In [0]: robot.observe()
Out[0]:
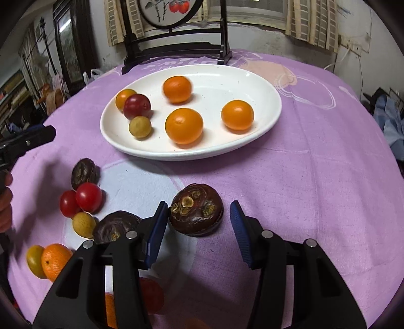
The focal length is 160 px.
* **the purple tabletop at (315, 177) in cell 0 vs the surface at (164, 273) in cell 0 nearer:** surface at (164, 273) in cell 0
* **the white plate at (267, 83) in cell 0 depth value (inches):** 7.7
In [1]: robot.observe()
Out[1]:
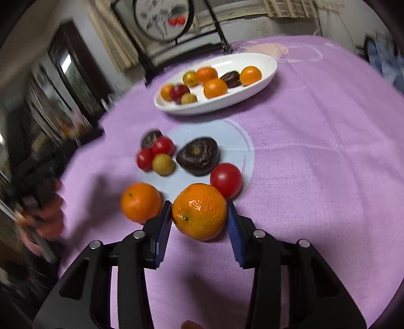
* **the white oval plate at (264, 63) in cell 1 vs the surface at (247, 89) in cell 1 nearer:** surface at (247, 89) in cell 1
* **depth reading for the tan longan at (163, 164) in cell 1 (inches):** 7.0
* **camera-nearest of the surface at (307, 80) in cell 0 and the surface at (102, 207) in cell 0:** surface at (102, 207) in cell 0
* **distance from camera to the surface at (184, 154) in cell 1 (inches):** 6.5
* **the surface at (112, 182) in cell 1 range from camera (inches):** 9.0
